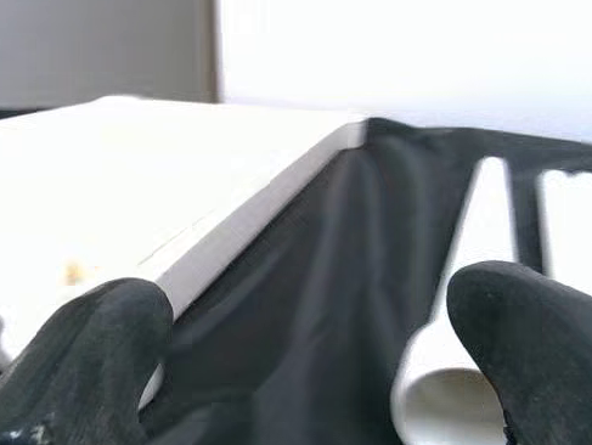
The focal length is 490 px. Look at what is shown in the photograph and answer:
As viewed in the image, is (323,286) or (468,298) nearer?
(468,298)

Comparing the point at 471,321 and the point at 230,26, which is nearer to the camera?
the point at 471,321

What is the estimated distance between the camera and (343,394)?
8.14 inches

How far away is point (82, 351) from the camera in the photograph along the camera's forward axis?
66 millimetres

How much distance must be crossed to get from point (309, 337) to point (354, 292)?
5.5 centimetres

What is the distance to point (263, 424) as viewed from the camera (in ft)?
0.60

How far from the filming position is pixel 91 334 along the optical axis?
70 mm

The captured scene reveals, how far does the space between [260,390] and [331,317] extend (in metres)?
0.07

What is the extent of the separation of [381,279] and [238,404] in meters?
0.14

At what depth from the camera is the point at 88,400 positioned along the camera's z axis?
0.06 m

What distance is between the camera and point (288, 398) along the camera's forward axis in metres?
0.20

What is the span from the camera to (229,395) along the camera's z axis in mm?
199

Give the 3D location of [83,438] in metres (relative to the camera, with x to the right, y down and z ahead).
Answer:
(-0.028, 0.028, 0.062)

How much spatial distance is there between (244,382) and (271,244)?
0.508ft

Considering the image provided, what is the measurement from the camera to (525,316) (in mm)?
79

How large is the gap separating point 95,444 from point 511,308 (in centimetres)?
6.8

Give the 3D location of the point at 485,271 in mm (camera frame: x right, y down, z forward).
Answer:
(35, 9, 91)

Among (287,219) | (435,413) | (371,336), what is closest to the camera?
(435,413)

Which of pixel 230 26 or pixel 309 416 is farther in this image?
pixel 230 26

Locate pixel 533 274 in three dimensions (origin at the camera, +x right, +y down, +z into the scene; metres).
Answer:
(0.040, 0.009, 0.085)

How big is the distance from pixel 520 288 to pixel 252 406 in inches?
5.47

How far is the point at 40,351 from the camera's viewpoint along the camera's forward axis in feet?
0.21

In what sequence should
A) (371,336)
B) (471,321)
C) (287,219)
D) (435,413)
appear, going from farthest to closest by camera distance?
(287,219), (371,336), (435,413), (471,321)
